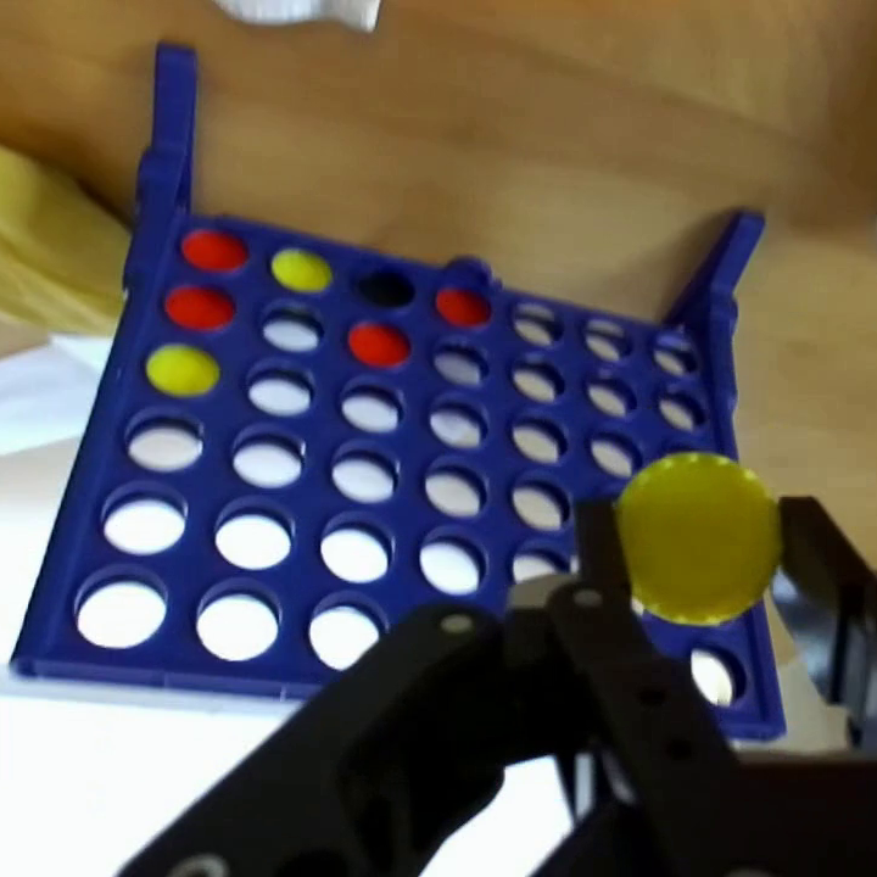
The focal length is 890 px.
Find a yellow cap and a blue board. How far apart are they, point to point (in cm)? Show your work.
Yellow cap: at (694, 507), depth ≈ 16.2 cm
Blue board: at (369, 409), depth ≈ 34.3 cm
Gap across the image ≈ 9.7 cm
Depth gap = 34.3 - 16.2 = 18.1 cm
Distance = sqrt(gap across the image^2 + depth gap^2) = sqrt(9.7^2 + 18.1^2) = 20.5 cm
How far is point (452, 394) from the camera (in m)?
0.357
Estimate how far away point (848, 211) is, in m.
0.422
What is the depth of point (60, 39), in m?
0.343
